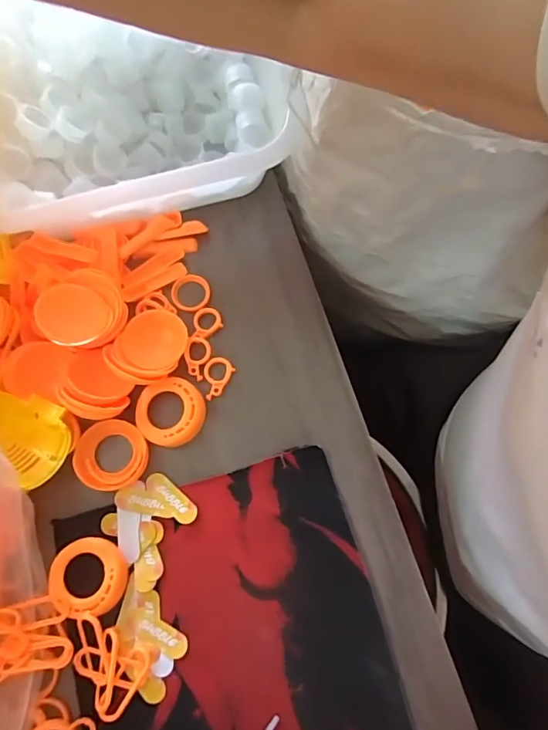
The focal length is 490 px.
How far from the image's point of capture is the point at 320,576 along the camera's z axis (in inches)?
14.91

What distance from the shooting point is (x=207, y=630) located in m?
0.370

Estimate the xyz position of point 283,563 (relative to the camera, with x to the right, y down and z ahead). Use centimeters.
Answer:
(0.7, 15.4, 37.9)

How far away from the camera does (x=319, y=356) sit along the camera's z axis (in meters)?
0.427

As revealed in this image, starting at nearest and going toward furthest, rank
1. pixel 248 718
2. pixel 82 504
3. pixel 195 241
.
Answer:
pixel 248 718, pixel 82 504, pixel 195 241

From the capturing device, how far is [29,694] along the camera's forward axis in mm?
358

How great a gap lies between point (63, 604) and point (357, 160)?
40.2 centimetres

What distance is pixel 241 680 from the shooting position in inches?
14.28

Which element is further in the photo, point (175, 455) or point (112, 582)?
point (175, 455)

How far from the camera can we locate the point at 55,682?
0.368 m

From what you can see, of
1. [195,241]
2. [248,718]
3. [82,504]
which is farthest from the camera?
[195,241]

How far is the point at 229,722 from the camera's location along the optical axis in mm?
356

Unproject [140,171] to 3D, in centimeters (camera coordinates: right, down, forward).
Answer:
(-12.5, -18.1, 45.8)

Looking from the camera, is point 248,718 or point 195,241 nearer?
point 248,718

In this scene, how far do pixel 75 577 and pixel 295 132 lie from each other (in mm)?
379

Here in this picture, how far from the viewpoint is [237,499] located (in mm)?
394

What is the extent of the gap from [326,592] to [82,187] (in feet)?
1.300

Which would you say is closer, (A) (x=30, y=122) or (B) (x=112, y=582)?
(B) (x=112, y=582)

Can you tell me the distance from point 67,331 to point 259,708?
0.320 metres

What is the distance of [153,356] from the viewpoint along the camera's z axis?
1.332ft

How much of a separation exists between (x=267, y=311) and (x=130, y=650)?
11.42 inches

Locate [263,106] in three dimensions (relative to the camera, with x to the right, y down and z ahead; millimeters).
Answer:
(-10, -237, 448)

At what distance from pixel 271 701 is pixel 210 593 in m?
0.087
